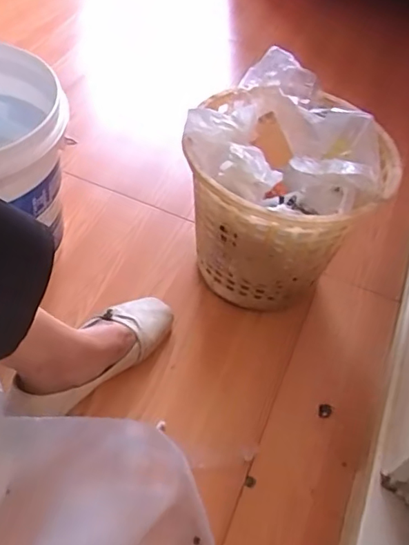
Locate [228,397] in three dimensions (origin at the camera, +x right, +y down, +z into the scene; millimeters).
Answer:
(31, 165, 718)

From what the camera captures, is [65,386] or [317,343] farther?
[317,343]

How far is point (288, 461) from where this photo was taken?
2.170 ft

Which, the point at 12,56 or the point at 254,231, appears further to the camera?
the point at 12,56

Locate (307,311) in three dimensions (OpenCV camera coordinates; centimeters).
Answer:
(14.7, 5.5, 77.5)

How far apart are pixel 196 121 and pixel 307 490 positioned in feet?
1.501

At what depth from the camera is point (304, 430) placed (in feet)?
2.237

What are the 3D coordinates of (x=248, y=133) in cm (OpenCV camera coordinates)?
(5.8, -18.3, 69.2)

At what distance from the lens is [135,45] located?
1749 mm

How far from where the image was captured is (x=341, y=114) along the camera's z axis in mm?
614

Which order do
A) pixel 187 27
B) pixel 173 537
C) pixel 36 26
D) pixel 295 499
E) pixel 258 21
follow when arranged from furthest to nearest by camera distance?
1. pixel 187 27
2. pixel 258 21
3. pixel 36 26
4. pixel 295 499
5. pixel 173 537

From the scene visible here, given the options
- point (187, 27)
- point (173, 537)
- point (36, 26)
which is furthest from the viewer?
point (187, 27)

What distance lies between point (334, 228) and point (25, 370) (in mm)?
373

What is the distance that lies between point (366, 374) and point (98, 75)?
1521mm

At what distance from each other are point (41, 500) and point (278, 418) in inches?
11.89

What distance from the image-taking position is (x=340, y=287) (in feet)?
2.622

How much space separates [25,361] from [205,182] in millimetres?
277

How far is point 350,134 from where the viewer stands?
25.30 inches

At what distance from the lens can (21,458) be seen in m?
0.548

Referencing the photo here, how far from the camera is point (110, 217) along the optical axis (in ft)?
2.815

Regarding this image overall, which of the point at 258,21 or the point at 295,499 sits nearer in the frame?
the point at 295,499

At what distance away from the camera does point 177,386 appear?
723 millimetres

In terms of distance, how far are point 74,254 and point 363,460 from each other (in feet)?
1.574
